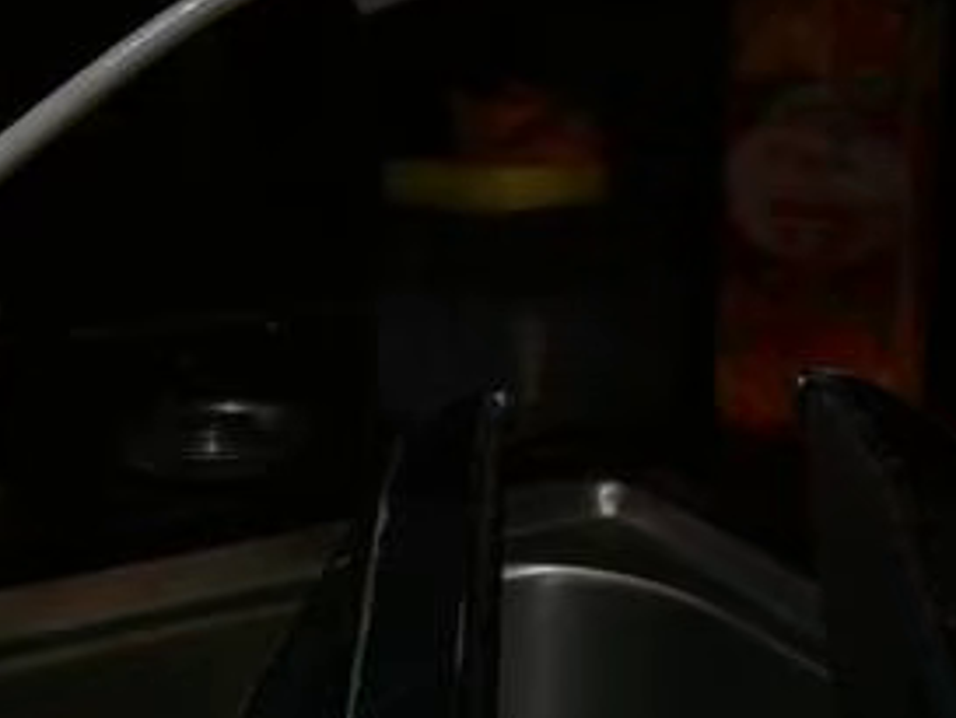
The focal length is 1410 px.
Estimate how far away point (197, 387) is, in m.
0.63
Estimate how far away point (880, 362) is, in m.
0.61
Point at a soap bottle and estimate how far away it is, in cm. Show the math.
Location: (838, 43)
Edge pixels: (731, 116), (927, 125)
Size in pixels = √((927 − 731)² + (125 − 116)²) = 196 px
Real size ≈ 8.4 cm
Depth = focal length × real size / size in pixels = 1410 × 8.4 / 196 = 60.4 cm
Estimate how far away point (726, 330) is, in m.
0.64
